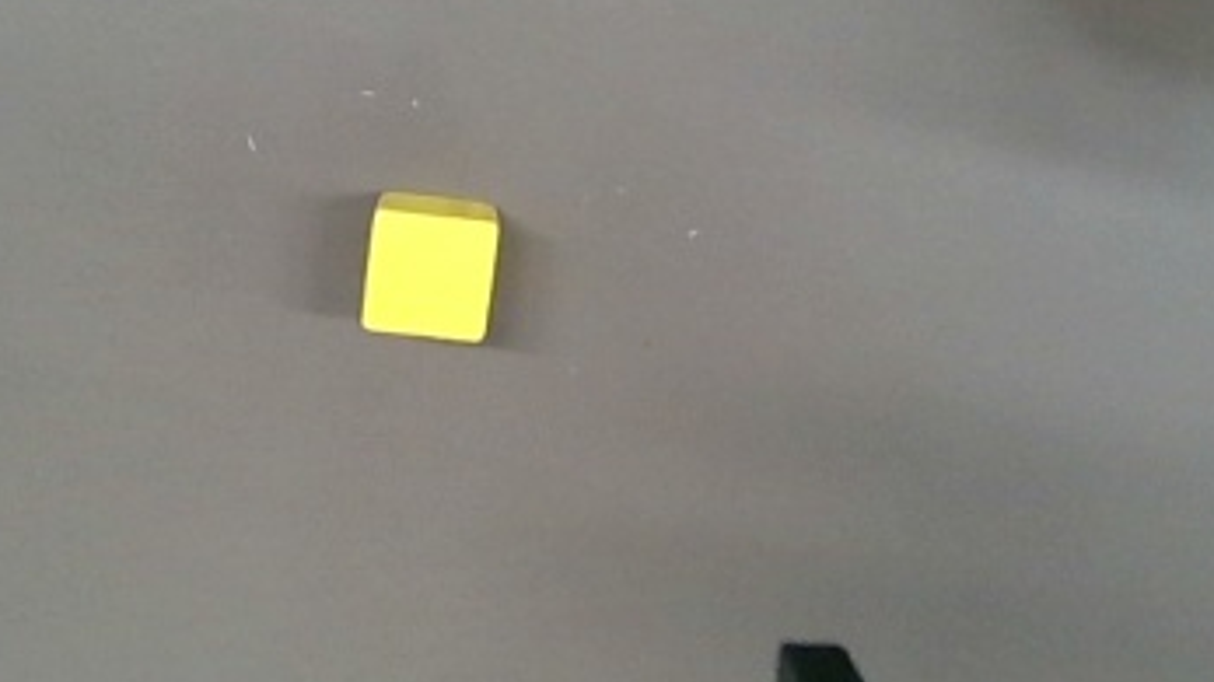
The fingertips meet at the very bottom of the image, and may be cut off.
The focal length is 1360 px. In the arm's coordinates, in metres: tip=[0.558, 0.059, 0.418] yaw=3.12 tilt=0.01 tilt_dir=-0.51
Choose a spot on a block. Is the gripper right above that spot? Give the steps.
Block: pixel (432, 264)
Spot straight below the gripper: (451, 231)
Error right in the picture ≈ -0.009 m
Error up in the picture ≈ -0.013 m
Picture right, in the arm's axes = (cos(yaw), sin(yaw)) = (cos(3.12), sin(3.12)) = (-1.000, 0.022)
Picture up, in the arm's axes = (-sin(yaw), cos(yaw)) = (-0.022, -1.000)
Move = error right × picture right + error up × picture up = -0.009 × (-1.000, 0.022) + (-0.013) × (-0.022, -1.000) = (0.009, 0.013) m
Goal = tip + move = (0.558, 0.059) + (0.009, 0.013) = (0.567, 0.072) m
Distance to move = √(0.009² + 0.013²) = 0.016 m
Lined up (within 0.02 m)? 0.016 < 0.02, so yes
